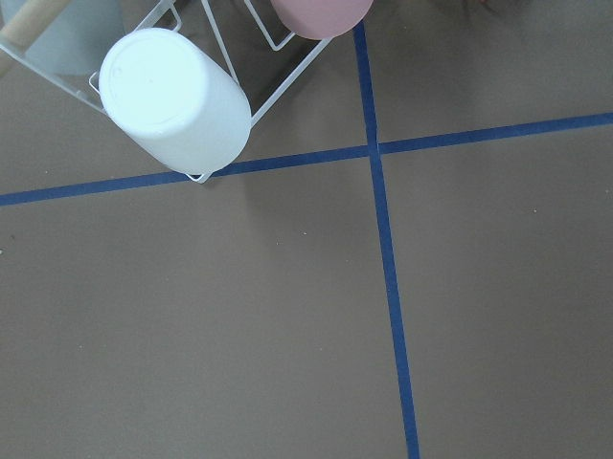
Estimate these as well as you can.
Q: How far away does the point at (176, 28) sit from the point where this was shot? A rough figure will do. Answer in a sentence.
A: That's 385 millimetres.
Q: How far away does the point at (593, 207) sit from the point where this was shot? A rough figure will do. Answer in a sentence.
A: That's 369 millimetres.
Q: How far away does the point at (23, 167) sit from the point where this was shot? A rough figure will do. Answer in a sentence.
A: That's 398 millimetres.
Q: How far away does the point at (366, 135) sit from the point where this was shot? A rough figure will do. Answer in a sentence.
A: That's 380 millimetres.
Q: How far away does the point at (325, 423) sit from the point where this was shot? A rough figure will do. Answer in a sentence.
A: That's 380 millimetres.
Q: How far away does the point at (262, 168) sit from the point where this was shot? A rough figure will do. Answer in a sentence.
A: That's 385 millimetres.
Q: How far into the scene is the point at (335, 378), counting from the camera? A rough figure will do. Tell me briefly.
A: 380 millimetres from the camera.
